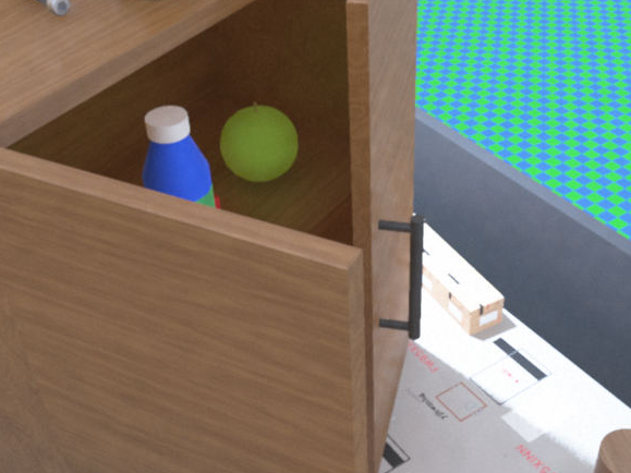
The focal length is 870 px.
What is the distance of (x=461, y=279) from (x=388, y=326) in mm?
299

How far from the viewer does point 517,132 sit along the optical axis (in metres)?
2.737

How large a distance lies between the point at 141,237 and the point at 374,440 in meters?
0.465

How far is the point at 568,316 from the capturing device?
1.045 metres

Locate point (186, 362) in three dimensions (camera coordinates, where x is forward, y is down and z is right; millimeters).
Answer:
(431, 62, -63)

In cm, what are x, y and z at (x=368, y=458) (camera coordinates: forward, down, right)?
(81.3, 20.6, 5.0)

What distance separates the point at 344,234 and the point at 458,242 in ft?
0.944

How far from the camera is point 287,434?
0.425 metres

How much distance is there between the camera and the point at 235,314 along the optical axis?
389 mm

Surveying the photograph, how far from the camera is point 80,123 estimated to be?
79.8cm

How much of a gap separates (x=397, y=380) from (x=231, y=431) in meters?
0.493

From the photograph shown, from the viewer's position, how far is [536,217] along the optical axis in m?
1.025

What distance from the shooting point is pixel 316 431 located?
412mm

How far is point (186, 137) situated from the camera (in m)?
0.625

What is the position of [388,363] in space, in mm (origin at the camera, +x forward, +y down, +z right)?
(833, 121, 70)

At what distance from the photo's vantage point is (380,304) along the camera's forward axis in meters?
0.738
